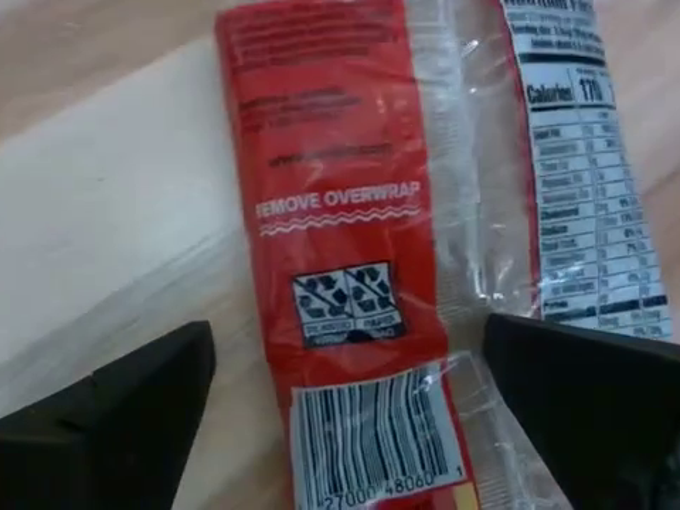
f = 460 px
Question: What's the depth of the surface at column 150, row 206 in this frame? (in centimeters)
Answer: 11.3 centimetres

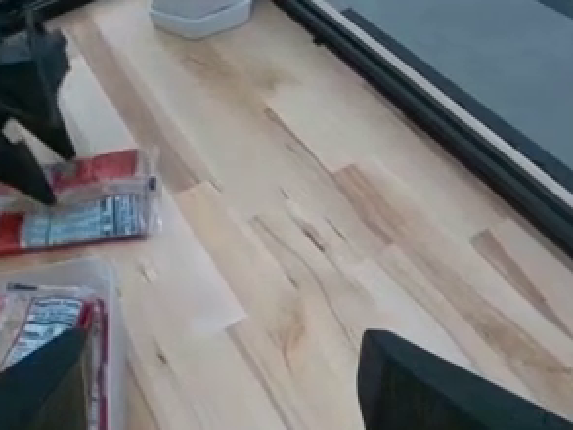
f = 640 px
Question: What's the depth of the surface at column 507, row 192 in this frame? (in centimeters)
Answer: 54.1 centimetres

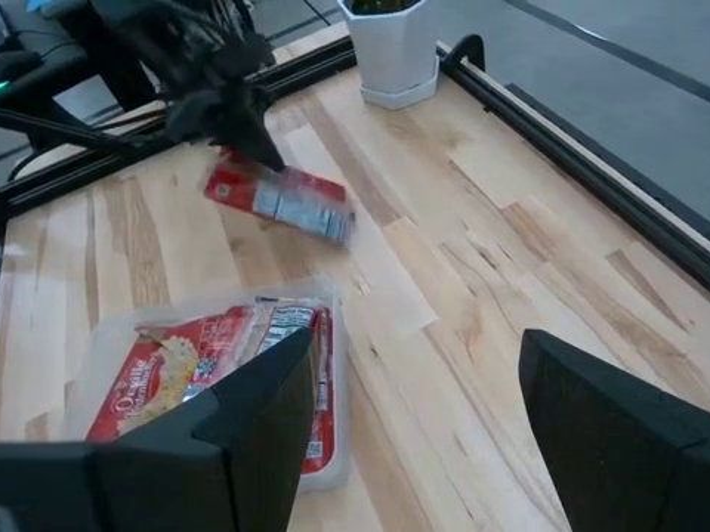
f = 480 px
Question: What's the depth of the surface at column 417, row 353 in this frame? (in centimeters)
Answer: 45.9 centimetres

